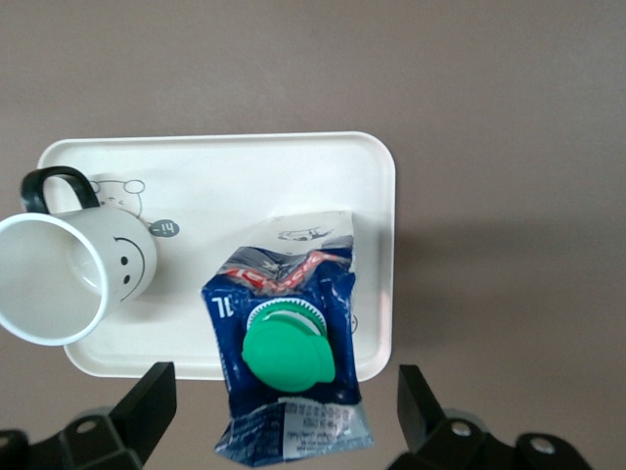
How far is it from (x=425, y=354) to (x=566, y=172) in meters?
0.196

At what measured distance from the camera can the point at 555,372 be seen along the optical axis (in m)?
0.341

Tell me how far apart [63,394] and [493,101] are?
0.486m

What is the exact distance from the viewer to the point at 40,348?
14.58 inches

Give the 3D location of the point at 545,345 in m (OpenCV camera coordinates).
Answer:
(0.206, 0.097, 0.337)

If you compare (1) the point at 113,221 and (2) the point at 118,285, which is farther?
(1) the point at 113,221

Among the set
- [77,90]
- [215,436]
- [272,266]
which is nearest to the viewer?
[272,266]

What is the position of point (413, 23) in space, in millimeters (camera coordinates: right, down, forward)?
(78, -168, 298)

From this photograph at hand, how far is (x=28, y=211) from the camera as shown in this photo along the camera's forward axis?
0.899 feet

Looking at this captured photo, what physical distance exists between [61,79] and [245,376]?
0.322 meters

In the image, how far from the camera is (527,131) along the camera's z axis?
30.6 centimetres

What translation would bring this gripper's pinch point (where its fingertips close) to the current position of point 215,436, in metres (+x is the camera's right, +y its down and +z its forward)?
(-0.089, 0.139, 0.210)

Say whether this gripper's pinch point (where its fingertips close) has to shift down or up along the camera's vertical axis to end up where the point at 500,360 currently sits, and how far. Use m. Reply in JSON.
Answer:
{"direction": "down", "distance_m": 0.053}

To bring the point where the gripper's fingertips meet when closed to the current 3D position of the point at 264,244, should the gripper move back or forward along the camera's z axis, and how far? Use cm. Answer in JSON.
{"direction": "forward", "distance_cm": 6.2}

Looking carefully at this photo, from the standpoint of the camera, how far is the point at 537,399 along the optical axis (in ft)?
1.136

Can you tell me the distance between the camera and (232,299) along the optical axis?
144 millimetres

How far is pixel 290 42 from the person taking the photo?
12.04 inches

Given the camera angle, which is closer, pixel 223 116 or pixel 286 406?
pixel 286 406

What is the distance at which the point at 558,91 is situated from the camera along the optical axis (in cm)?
30.0

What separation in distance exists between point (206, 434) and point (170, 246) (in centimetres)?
19.2

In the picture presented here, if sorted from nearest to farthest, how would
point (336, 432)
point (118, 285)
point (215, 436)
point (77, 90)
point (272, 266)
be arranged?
point (336, 432) → point (272, 266) → point (118, 285) → point (77, 90) → point (215, 436)

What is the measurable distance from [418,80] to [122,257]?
270mm

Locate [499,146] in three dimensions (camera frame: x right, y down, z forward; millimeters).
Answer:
(151, -74, 310)

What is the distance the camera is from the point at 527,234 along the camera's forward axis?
12.63 inches

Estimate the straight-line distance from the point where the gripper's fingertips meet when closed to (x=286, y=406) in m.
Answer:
0.024

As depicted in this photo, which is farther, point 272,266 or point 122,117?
point 122,117

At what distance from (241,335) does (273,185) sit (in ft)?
0.648
